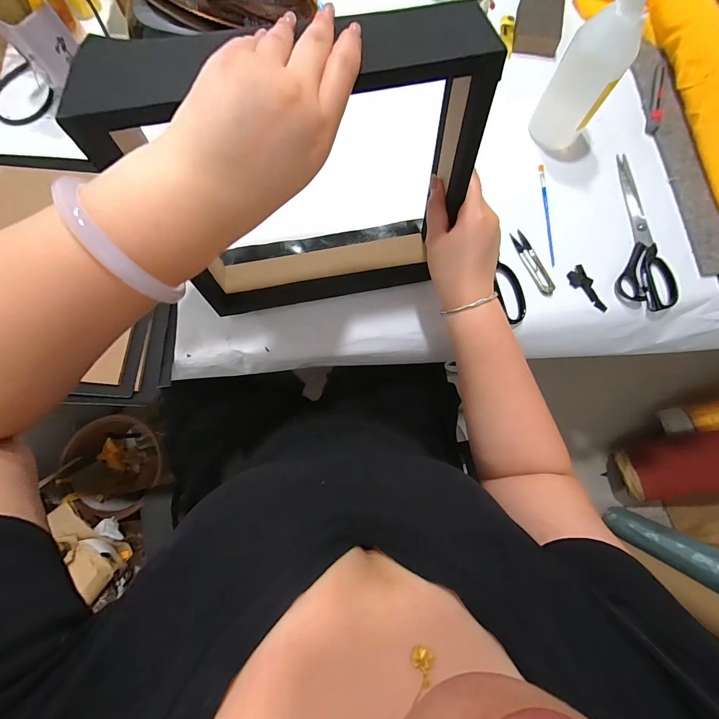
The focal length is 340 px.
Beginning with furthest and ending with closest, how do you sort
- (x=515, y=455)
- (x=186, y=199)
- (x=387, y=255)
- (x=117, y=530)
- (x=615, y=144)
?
(x=117, y=530), (x=615, y=144), (x=387, y=255), (x=515, y=455), (x=186, y=199)

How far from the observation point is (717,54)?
0.479 meters

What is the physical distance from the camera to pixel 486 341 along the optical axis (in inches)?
14.55

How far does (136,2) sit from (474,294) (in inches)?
23.00

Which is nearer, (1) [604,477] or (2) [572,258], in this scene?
(2) [572,258]

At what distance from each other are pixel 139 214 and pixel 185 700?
23.0cm

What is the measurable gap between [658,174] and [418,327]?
43.0 cm

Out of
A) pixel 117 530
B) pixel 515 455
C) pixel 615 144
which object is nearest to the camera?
pixel 515 455

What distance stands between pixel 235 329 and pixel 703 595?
0.996 metres

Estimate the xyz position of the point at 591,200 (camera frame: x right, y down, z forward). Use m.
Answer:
(0.337, -0.231, 0.487)

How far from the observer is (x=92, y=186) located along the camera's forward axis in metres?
0.186

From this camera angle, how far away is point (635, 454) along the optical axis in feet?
4.110

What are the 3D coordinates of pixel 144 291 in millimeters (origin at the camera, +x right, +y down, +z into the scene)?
(-129, -41, 201)

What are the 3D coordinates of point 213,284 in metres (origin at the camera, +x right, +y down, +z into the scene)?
(-0.179, -0.092, 0.412)

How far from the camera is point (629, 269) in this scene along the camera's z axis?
0.462m

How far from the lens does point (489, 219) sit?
33.7 cm

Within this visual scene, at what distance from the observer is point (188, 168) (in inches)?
7.30

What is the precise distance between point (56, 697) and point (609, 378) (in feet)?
4.583

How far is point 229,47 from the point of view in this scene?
0.188 meters

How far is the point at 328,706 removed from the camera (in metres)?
0.152

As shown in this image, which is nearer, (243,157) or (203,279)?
(243,157)

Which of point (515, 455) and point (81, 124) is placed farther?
point (515, 455)

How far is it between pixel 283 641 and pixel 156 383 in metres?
0.363
